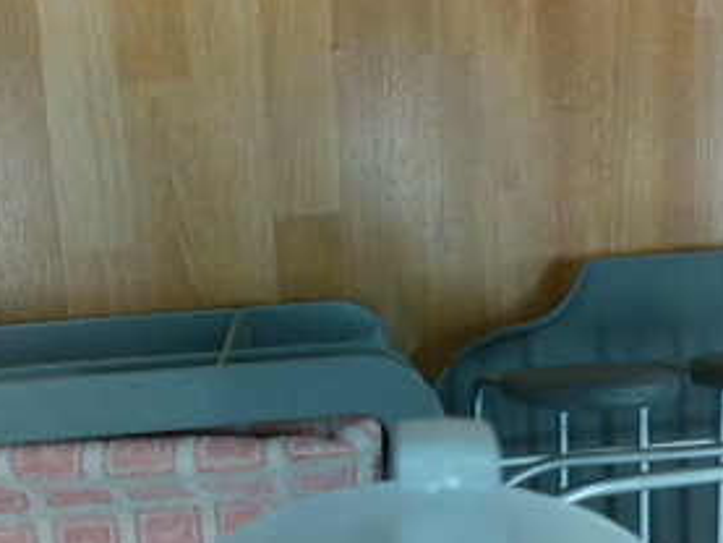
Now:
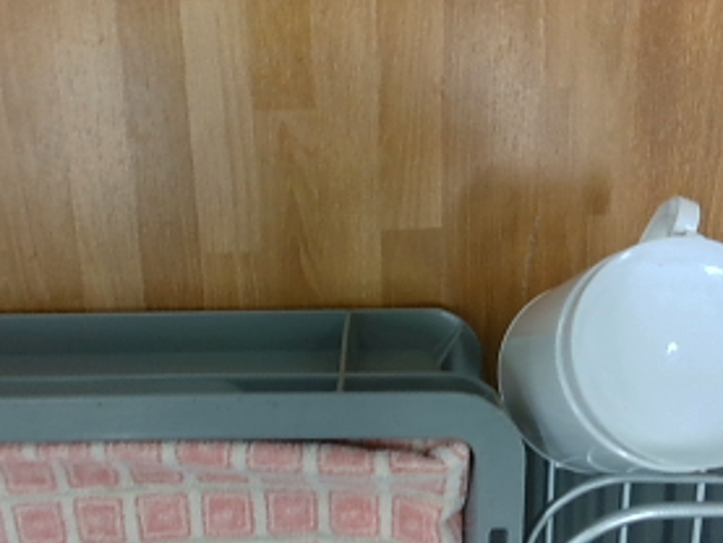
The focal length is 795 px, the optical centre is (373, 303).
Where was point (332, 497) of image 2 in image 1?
[219, 511]
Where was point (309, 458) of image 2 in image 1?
[184, 453]
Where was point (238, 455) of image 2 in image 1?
[93, 458]
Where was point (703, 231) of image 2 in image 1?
[618, 200]
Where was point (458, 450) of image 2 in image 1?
[368, 428]
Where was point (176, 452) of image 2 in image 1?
[11, 461]
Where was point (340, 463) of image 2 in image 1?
[224, 456]
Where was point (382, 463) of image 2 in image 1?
[276, 452]
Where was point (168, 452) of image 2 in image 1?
[1, 462]
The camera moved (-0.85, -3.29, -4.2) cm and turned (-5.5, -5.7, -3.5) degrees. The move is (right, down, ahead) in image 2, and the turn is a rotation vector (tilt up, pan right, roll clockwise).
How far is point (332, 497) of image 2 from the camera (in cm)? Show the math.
In image 1: (219, 511)
Lens distortion: small
Without the rotation = (219, 511) rotated by (5.5, 5.7, 3.5) degrees = (292, 422)
Parallax in y = 422 − 497 = -75 px
Pixels from centre = 422 − 303 = 119 px
Depth = (focal length × move down − pixels from centre × move ahead) / parallax = (795 × (-3.29) − 119 × (-4.2)) / (-75) = (-2615.55 − (-499.8)) / (-75) = -2115.75 / (-75) = 28.2 cm
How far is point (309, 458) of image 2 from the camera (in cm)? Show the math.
In image 1: (184, 453)
Lens distortion: small
Without the rotation = (184, 453) rotated by (5.5, 5.7, 3.5) degrees = (262, 364)
Parallax in y = 364 − 458 = -94 px
Pixels from centre = 364 − 303 = 61 px
Depth = (focal length × move down − pixels from centre × move ahead) / parallax = (795 × (-3.29) − 61 × (-4.2)) / (-94) = (-2615.55 − (-256.2)) / (-94) = -2359.35 / (-94) = 25.1 cm
